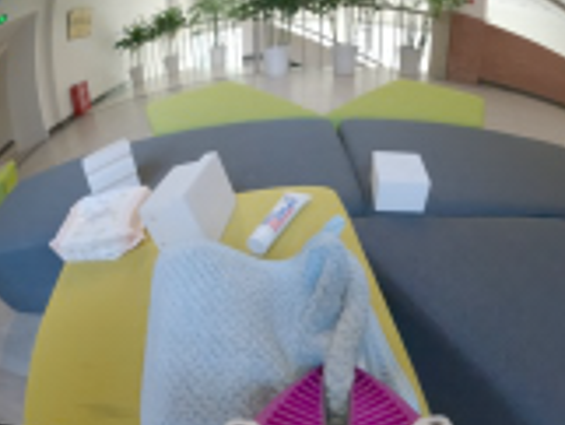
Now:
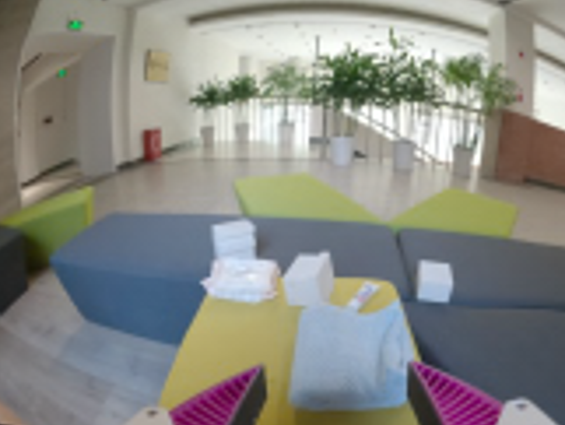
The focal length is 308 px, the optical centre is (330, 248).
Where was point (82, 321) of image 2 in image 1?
[13, 314]
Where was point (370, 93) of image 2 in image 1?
[302, 0]
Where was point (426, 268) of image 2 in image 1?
[385, 163]
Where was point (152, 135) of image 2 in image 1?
[79, 89]
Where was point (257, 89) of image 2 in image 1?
[184, 18]
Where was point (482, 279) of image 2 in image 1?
[465, 176]
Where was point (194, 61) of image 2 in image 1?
[118, 8]
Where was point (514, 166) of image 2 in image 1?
[466, 67]
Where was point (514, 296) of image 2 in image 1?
[513, 199]
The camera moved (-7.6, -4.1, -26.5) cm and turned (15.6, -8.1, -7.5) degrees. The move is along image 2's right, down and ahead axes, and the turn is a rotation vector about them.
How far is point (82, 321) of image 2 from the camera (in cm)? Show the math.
Same point in image 1: (13, 314)
Lens distortion: too large to triangulate
Depth by eye: about 102.2 cm
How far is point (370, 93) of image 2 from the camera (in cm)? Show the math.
Same point in image 1: (302, 0)
Lens distortion: too large to triangulate
Depth by eye: about 376.2 cm
